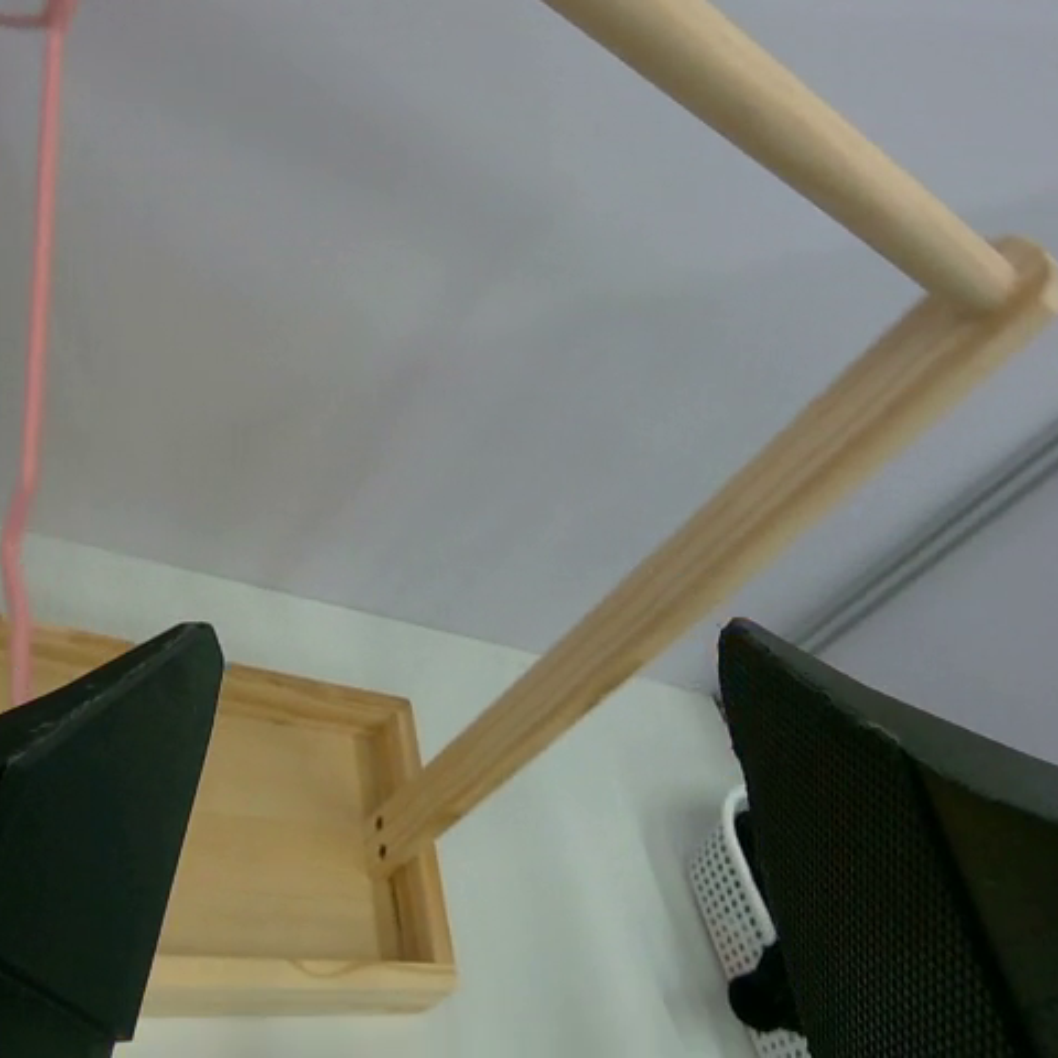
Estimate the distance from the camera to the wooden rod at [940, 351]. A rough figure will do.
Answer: In camera coordinates, the wooden rod at [940, 351] has a depth of 39 cm.
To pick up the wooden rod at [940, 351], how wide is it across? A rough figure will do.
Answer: The physical width of the wooden rod at [940, 351] comes out to 4 cm.
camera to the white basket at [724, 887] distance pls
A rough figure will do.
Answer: The distance between the lens and the white basket at [724, 887] is 81 cm.
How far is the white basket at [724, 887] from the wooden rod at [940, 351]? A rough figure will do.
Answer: Measured point to point, the white basket at [724, 887] and the wooden rod at [940, 351] are 59 cm apart.
